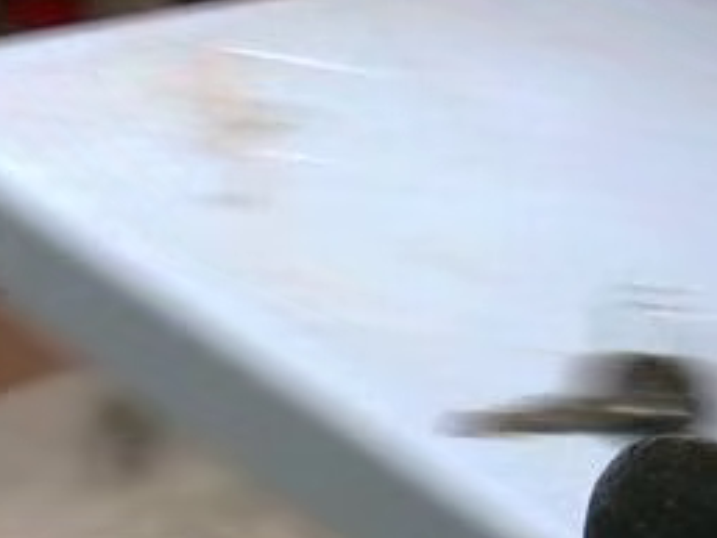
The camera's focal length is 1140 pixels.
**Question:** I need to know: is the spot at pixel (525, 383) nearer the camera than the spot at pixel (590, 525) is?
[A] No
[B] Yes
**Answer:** [A]

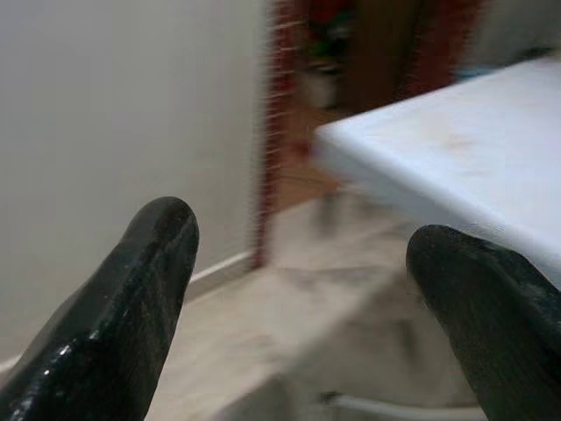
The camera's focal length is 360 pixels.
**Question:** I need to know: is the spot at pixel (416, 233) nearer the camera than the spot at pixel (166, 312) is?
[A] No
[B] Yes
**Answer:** [A]

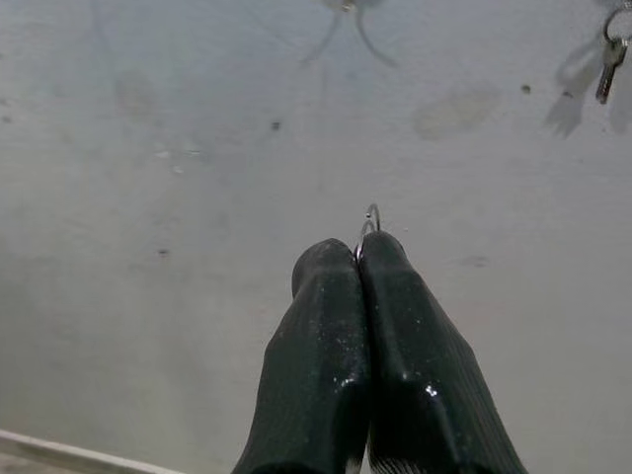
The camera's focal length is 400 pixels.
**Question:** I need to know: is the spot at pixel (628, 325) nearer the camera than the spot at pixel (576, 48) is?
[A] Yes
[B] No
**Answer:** [B]

